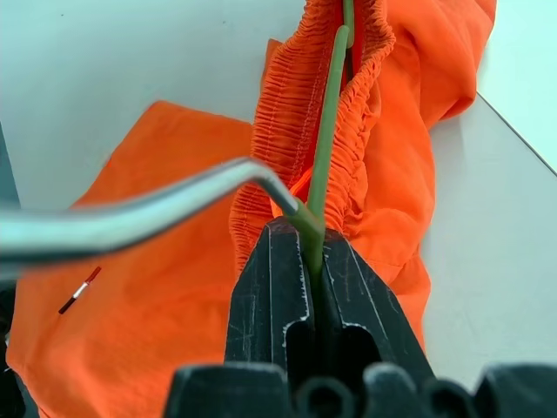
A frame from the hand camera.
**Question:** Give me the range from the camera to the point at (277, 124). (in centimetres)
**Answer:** 14.0 centimetres

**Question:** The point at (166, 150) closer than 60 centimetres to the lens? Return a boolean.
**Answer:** True

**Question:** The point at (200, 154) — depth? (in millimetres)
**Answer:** 257 millimetres

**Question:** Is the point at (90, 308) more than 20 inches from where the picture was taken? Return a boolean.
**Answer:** False

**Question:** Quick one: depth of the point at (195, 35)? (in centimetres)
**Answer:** 33.4 centimetres

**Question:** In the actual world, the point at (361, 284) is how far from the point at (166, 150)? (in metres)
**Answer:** 0.225 metres

